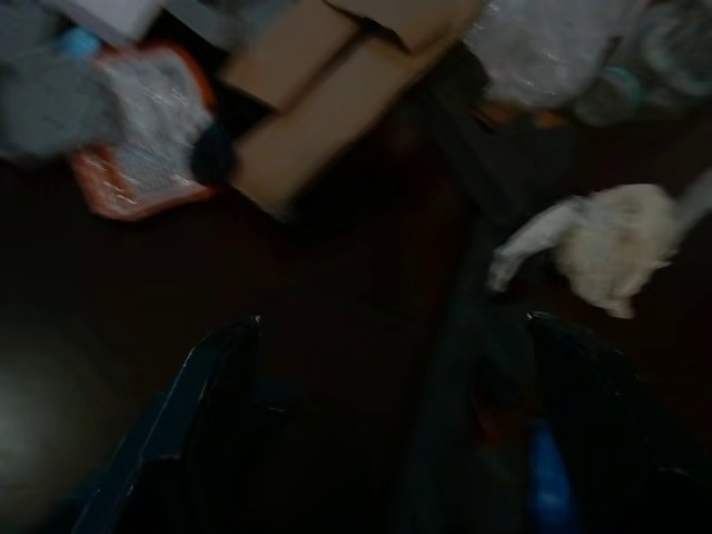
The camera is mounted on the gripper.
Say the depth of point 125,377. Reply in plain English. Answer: I'd estimate 155 mm.
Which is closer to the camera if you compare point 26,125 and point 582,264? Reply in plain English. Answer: Point 26,125, it seems.
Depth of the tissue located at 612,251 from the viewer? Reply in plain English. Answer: The camera is 198 mm from the tissue located at 612,251.
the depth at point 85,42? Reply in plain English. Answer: Its depth is about 184 mm.
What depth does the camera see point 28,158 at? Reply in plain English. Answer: 174 mm from the camera.
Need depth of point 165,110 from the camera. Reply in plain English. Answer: The camera is 187 mm from point 165,110.
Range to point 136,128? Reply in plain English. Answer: It's 184 mm away.
